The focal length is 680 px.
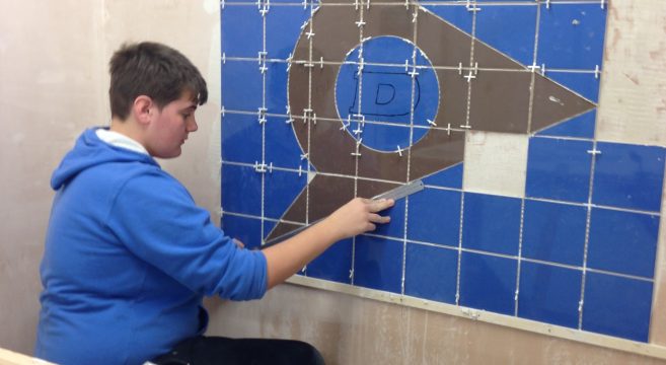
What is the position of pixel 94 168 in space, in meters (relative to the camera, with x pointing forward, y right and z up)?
(1.32, -0.46, 0.03)

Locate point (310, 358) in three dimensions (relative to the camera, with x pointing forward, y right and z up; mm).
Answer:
(1477, -48, -381)

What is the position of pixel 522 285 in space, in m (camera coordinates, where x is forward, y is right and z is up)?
(1.38, 0.38, -0.21)

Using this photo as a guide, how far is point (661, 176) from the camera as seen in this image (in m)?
1.23

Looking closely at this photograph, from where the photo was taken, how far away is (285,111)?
61.9 inches

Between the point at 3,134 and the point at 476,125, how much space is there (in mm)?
1095

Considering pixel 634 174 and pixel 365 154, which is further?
pixel 365 154

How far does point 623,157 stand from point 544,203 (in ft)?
0.55

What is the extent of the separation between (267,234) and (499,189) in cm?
58

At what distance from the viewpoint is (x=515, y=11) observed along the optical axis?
130cm

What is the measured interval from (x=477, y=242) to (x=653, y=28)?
1.70ft

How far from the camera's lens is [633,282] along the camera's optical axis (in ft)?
4.20

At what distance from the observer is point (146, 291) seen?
1.35 metres

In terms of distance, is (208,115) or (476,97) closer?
(476,97)

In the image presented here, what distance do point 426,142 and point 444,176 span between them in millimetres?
81

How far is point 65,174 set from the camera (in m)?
1.36

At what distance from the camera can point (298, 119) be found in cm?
156

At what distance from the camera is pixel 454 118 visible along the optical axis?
4.54ft

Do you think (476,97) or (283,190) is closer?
(476,97)

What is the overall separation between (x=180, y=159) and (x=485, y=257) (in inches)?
32.5

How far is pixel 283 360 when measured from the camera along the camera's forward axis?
1.45 m
